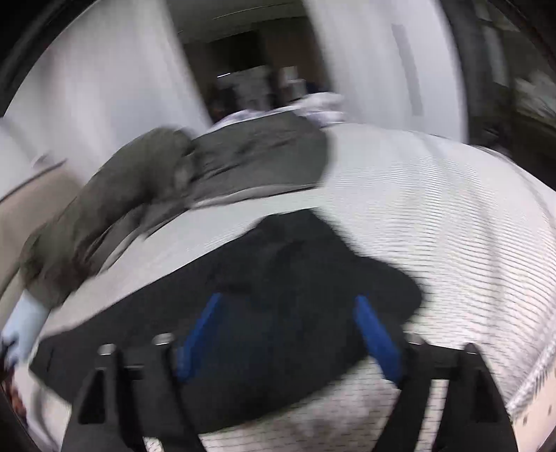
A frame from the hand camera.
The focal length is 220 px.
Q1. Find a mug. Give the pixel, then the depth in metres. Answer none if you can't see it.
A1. none

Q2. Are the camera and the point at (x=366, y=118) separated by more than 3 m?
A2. nope

